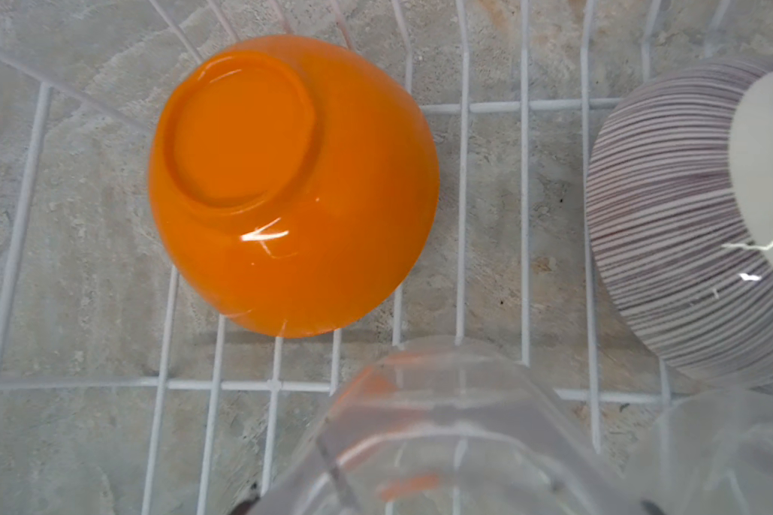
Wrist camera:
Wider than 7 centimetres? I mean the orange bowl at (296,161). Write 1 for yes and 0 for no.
1
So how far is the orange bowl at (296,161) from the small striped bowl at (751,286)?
14.0 centimetres
